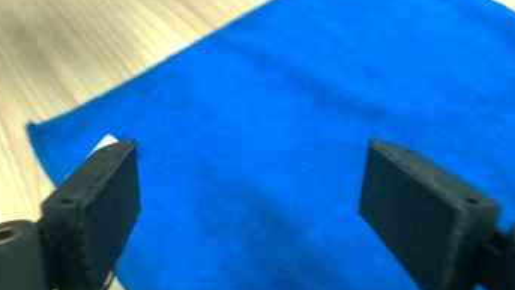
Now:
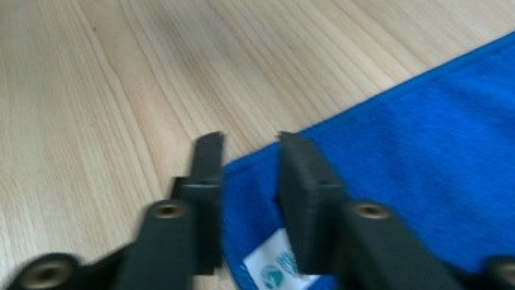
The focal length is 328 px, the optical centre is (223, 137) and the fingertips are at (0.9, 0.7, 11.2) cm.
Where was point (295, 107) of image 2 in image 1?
[113, 73]
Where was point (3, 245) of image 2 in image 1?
out of view
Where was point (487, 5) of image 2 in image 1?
out of view
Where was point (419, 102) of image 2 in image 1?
[203, 56]
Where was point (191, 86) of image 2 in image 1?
[35, 70]
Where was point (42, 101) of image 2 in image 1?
out of view
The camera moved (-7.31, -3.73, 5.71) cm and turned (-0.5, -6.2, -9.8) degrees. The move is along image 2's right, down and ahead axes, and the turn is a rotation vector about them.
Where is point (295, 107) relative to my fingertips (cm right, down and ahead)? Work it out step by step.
In image 1: (113, 73)
Lens distortion: small
Corrected for the turn = (113, 73) rotated by (0.5, 6.2, 9.8) degrees = (163, 57)
Shift in x = 163 − 295 = -132 px
Pixels from centre = 163 − 223 = -60 px
Depth = (focal length × move right − pixels from centre × move ahead) / shift = (328 × (-7.31) − (-60) × 5.71) / (-132) = (-2397.68 − (-342.6)) / (-132) = -2055.08 / (-132) = 15.6 cm
Right of the camera = (x − centre x) × depth / focal length = (295 − 223) × 15.6 / 328 = 3.4 cm
Down from the camera = (y − centre y) × depth / focal length = (107 − 137) × 15.6 / 328 = -1.4 cm
From the fingertips = (right, down, depth) − fingertips = (3.4, -1.4, 15.6) − (0.9, 0.7, 11.2) = (2.5, -2.1, 4.4) cm
Would closing now pinch that exact spot? no
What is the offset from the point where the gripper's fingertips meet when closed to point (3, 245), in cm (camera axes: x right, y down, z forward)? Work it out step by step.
In image 1: out of view, so can't triangulate
Estimated depth ≈ 13.0 cm
Right of the camera = (x − centre x) × depth / focal length = (3 − 223) × 13.0 / 328 = -8.7 cm
Down from the camera = (y − centre y) × depth / focal length = (245 − 137) × 13.0 / 328 = 4.3 cm
From the fingertips = (right, down, depth) − fingertips = (-8.7, 4.3, 13.0) − (0.9, 0.7, 11.2) = (-9.6, 3.6, 1.8) cm
Would closing now pinch that exact spot? no
